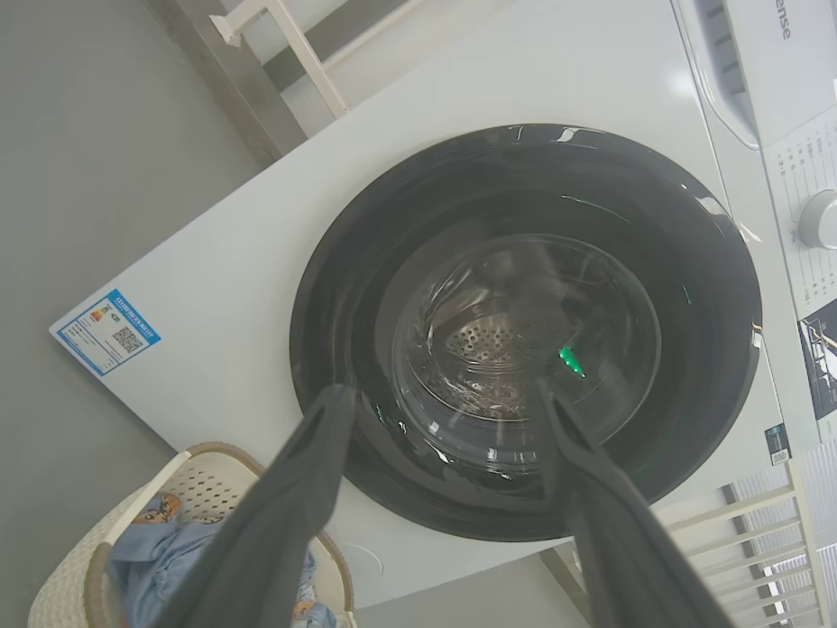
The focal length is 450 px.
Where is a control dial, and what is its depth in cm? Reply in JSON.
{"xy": [827, 219], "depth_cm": 38.0}
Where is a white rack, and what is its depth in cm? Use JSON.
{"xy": [768, 560], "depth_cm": 146.9}
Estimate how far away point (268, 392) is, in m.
0.489
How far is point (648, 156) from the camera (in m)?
0.347
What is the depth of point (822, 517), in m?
1.368
